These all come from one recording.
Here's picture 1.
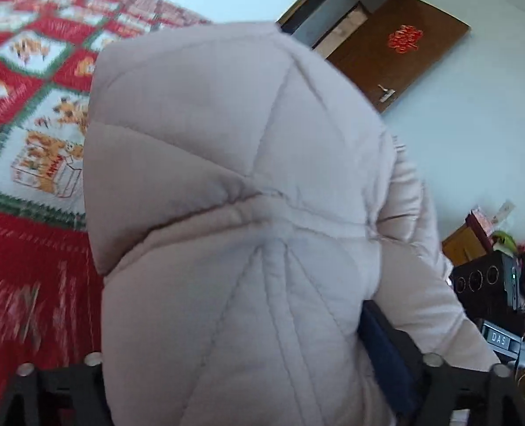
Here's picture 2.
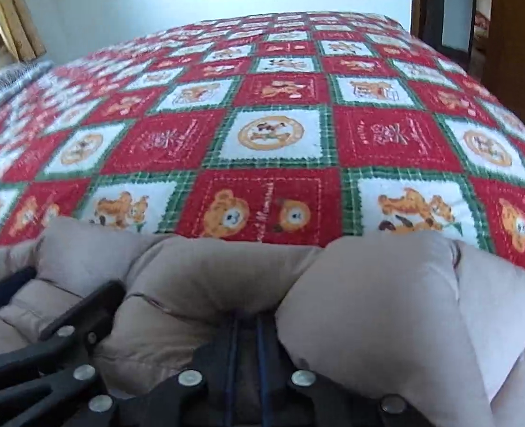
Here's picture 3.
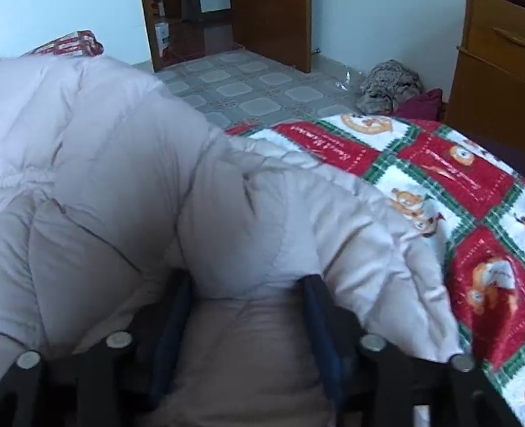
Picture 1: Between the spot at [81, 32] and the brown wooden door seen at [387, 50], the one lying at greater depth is the brown wooden door seen at [387, 50].
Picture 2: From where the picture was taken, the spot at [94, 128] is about 27.9 cm away.
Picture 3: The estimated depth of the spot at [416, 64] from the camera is 130.0 cm.
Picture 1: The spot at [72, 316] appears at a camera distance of 10.2 cm.
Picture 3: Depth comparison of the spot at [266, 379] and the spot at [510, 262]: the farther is the spot at [510, 262].
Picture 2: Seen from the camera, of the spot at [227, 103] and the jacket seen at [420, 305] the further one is the spot at [227, 103].
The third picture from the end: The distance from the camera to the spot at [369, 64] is 201.1 cm.
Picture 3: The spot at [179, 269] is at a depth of 12.0 cm.
